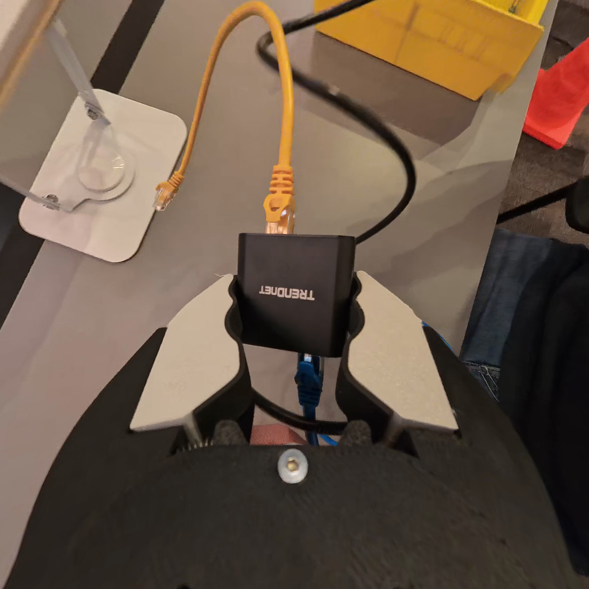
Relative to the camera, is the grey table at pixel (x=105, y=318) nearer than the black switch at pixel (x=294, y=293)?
no
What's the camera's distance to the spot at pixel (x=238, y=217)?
34.2 cm
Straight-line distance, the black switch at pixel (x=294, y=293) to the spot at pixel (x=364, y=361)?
4.3 cm
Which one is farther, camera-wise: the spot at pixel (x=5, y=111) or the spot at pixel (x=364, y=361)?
the spot at pixel (x=5, y=111)
